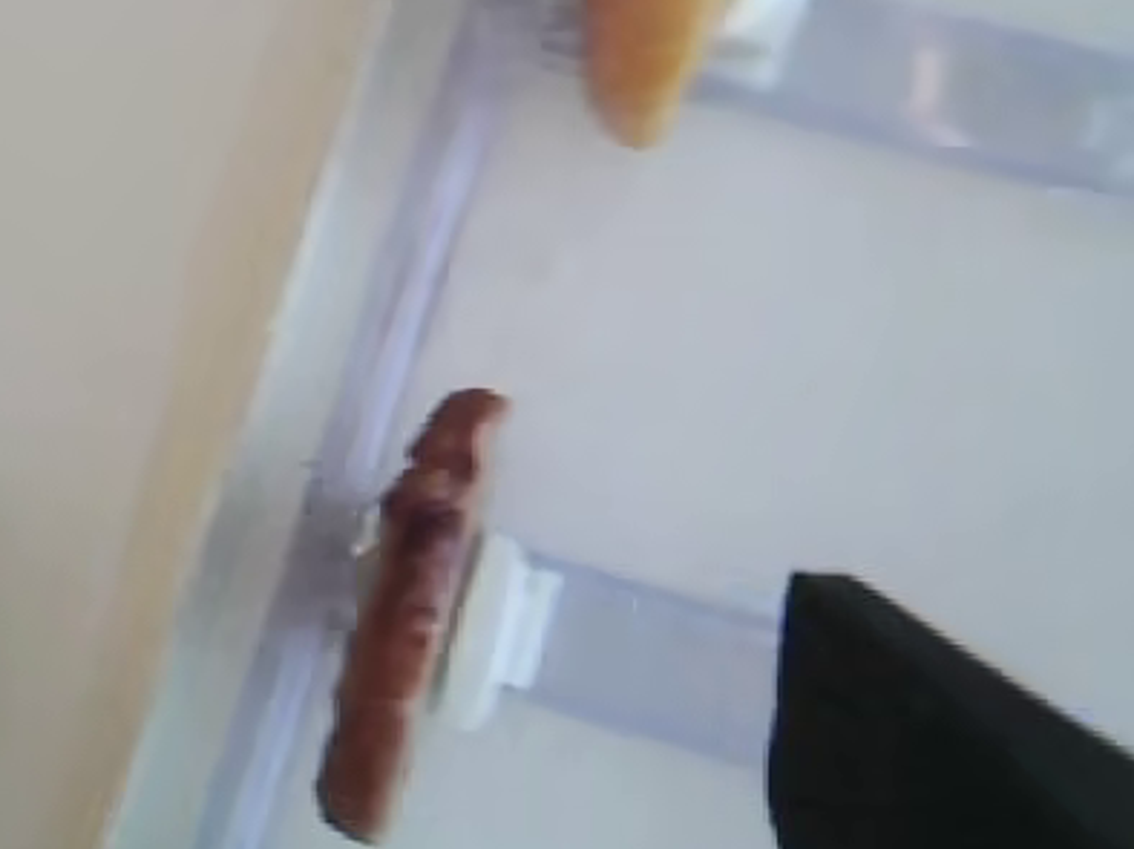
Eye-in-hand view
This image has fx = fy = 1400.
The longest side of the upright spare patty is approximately 88 mm.
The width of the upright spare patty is 17 mm.
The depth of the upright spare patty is 243 mm.
